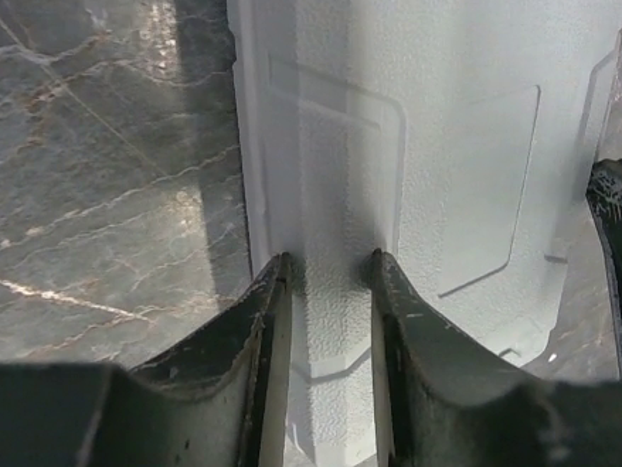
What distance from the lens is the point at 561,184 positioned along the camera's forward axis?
0.180 m

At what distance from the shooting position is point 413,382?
2.79 inches

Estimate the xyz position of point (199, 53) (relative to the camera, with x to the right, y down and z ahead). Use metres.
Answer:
(-0.030, -0.048, 0.145)

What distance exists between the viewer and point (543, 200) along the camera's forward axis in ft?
0.585

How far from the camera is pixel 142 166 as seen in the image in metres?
0.153

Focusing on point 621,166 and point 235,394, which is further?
point 621,166

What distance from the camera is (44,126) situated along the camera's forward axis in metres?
0.135

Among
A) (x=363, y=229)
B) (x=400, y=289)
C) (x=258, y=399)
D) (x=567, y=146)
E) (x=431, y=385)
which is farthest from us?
(x=567, y=146)

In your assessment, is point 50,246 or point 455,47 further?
point 50,246

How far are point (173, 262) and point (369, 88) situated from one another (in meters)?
0.088

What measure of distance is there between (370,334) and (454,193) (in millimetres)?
47

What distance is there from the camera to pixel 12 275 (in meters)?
0.149

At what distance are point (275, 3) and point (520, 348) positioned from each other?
0.575 ft

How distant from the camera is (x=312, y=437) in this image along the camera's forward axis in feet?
0.565

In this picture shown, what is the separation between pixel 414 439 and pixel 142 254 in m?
0.116

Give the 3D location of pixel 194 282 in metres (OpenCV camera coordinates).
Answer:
(-0.037, 0.015, 0.181)

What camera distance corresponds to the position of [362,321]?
0.156 metres

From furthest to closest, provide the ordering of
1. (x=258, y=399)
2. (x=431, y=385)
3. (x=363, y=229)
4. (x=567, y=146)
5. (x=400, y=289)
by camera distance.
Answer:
(x=567, y=146) > (x=363, y=229) > (x=400, y=289) > (x=258, y=399) > (x=431, y=385)

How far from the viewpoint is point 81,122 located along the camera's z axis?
13.9cm

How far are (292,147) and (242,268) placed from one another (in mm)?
73

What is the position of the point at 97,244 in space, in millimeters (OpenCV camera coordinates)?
(-59, 3, 157)

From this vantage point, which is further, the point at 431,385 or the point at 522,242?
the point at 522,242

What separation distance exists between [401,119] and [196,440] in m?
0.093
